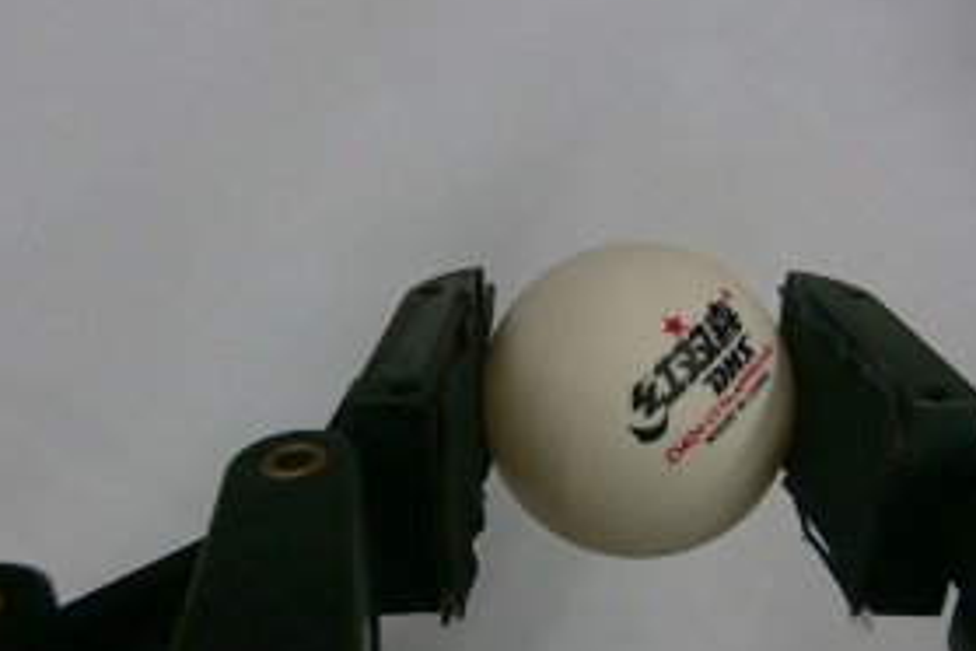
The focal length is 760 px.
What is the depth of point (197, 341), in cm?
23.7
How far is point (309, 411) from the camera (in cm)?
22.9
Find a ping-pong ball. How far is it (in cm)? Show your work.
Position in the image: (638, 362)
Edge pixels: (484, 400), (792, 400)
Span in pixels = 792 - 484 = 308 px
True span ≈ 3.6 cm
Distance from the camera = focal length × true span / span in pixels = 760 × 3.6 / 308 = 8.9 cm
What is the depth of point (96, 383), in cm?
23.2
